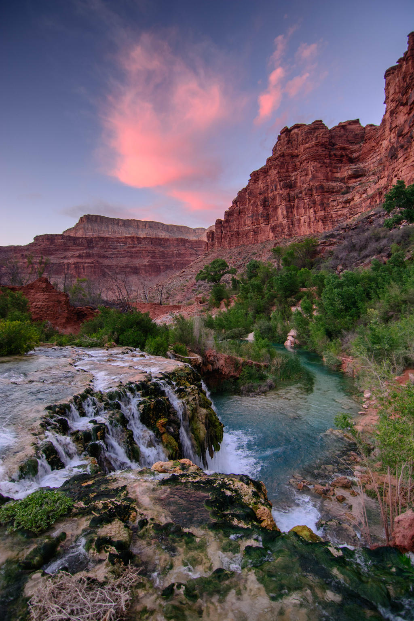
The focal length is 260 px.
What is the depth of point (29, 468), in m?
3.641
